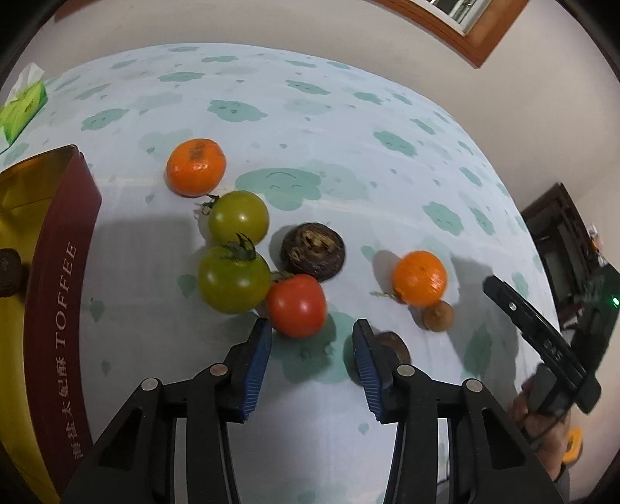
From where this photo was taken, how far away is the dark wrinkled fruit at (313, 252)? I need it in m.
0.13

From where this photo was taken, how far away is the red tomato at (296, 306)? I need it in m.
0.11

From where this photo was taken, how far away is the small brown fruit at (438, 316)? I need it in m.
0.15

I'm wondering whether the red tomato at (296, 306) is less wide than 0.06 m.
yes

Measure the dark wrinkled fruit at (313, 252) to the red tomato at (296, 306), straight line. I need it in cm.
3

